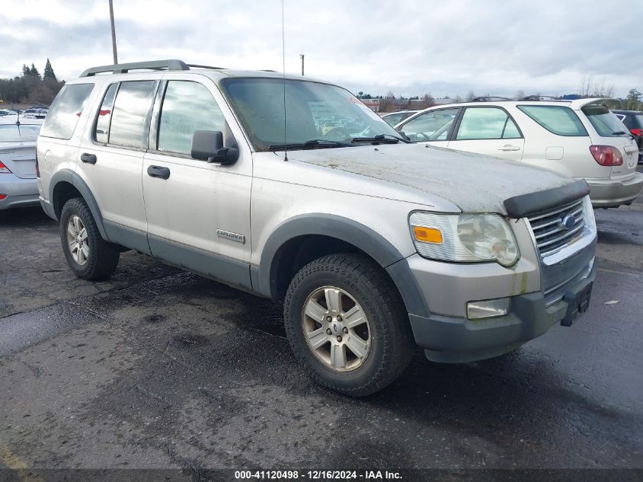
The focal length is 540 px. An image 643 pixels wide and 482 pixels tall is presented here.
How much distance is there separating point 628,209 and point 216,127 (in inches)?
326

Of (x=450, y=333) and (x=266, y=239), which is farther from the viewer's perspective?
(x=266, y=239)

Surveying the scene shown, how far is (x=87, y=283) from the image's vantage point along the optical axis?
515 centimetres

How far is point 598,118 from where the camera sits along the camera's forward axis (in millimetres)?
6915

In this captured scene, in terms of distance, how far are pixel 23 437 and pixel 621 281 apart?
16.8 feet

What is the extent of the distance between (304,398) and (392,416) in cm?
52

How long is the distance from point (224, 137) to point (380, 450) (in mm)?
2169

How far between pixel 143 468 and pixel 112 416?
0.53 m

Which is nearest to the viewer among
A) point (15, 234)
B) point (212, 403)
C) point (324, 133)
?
point (212, 403)

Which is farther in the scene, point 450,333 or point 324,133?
point 324,133

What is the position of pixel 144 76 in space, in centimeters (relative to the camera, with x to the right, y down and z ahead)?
(-144, -134, 435)

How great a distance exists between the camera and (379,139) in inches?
159

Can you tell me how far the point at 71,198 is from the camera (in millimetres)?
5267

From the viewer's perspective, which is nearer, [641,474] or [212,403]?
[641,474]

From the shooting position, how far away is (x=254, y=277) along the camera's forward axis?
3.42m

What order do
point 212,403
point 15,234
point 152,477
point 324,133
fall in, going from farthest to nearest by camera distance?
point 15,234 → point 324,133 → point 212,403 → point 152,477

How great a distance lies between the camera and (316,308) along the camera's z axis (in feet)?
10.1

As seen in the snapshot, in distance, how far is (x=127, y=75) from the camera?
14.9 ft

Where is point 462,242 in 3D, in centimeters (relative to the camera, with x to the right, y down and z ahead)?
(68, 1, 257)

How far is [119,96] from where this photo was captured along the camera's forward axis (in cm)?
454

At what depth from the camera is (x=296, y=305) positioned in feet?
10.3

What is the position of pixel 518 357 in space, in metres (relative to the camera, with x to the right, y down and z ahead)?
(1.32, 0.78, 3.59)

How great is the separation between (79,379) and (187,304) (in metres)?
1.40
